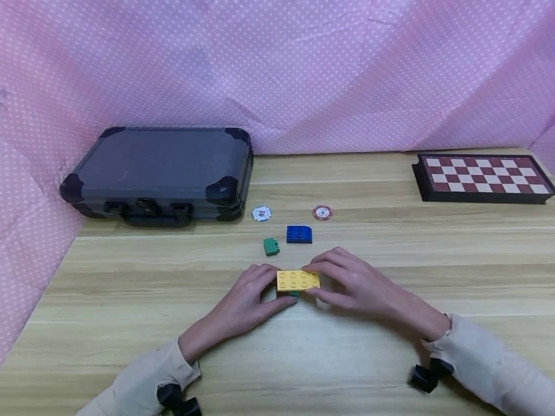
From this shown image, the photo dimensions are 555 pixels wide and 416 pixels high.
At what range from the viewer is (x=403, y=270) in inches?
17.81

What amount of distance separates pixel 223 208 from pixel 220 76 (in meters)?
0.276

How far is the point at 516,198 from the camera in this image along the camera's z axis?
504 mm

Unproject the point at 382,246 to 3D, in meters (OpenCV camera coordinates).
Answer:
(0.190, 0.077, 0.475)

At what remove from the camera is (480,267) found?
1.443 feet

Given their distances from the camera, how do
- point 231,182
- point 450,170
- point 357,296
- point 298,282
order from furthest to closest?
point 450,170 → point 231,182 → point 298,282 → point 357,296

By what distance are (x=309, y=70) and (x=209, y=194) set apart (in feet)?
1.027

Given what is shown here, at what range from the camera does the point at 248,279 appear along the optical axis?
40.7 centimetres

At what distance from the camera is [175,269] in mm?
483

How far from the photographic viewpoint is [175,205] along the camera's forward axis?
0.486m

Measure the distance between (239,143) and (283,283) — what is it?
12.45 inches

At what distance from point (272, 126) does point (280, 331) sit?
0.441m

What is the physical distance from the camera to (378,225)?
0.509 metres

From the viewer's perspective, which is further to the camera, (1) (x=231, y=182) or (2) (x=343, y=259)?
(1) (x=231, y=182)

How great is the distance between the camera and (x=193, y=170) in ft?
1.638

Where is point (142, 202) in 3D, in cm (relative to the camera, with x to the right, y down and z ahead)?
(-23.5, -1.0, 47.9)

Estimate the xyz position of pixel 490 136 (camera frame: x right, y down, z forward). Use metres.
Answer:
(0.487, -0.182, 0.591)

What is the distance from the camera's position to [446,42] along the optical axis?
0.456 metres

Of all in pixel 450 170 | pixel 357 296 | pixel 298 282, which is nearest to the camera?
pixel 357 296

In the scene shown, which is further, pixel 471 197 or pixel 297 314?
pixel 471 197

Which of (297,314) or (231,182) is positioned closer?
(297,314)

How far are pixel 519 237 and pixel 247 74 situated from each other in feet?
1.970

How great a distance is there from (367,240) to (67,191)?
552 millimetres
